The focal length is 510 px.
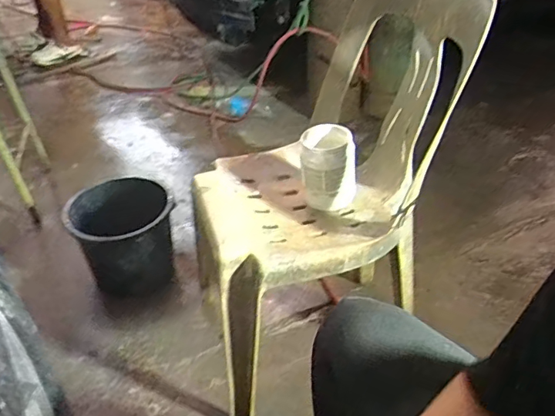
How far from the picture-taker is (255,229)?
0.924 meters

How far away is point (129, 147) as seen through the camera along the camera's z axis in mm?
2053

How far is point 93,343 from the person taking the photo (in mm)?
1238

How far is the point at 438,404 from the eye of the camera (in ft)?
1.439

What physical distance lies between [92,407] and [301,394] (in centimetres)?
44.4

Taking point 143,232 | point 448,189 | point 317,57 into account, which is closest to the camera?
point 143,232

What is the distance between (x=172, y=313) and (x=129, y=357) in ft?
0.645

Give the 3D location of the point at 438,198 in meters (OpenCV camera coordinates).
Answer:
(0.512, -0.031, 1.611)

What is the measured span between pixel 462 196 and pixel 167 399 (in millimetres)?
1107

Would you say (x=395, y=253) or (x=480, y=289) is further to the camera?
(x=480, y=289)

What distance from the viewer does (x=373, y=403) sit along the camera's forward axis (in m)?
0.551

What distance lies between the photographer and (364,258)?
0.849 metres

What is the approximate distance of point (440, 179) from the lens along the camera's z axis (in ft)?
5.381

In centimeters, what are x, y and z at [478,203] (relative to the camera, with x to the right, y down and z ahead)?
(66.1, -1.4, 167.2)

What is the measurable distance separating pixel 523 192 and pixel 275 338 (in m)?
0.947

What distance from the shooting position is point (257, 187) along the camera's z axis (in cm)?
103.3

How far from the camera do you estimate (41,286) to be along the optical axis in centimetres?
142.2

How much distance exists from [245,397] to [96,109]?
1.846 m

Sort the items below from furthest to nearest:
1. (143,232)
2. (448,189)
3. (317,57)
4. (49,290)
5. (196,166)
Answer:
(317,57), (196,166), (448,189), (49,290), (143,232)

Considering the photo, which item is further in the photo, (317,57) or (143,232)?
(317,57)

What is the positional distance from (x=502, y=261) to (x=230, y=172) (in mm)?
790

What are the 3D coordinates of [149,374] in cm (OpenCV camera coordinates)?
(-28.3, 37.0, 112.7)
